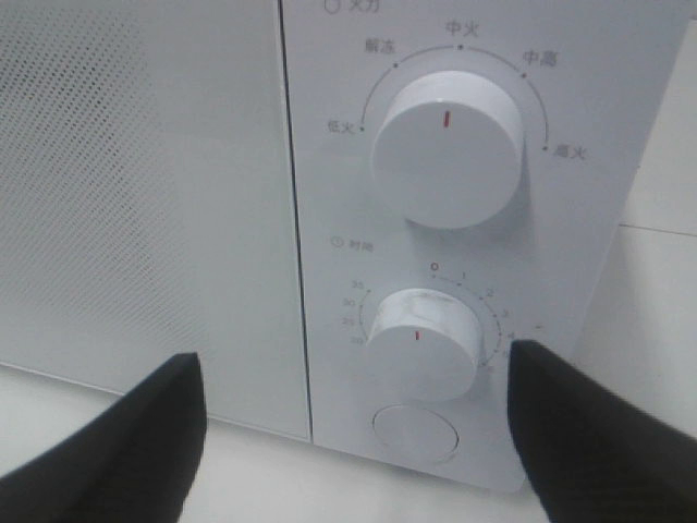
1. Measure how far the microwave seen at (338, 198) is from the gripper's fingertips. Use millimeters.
The fingertips are 72 mm from the microwave.
